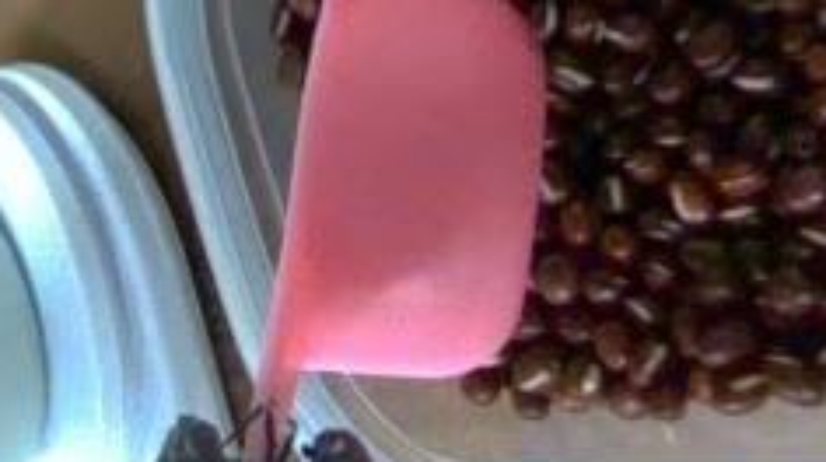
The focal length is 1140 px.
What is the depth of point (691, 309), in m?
0.140
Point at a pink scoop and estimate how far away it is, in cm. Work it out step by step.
Position in the image: (404, 274)
Edge pixels: (291, 194), (534, 229)
Span in pixels = sqrt((534 - 291)^2 + (229 - 194)^2) = 246 px
True span: about 2.5 cm
Depth = focal length * true span / span in pixels = 1140 * 2.5 / 246 = 11.6 cm
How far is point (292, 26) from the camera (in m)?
0.183
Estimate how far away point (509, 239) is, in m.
0.111
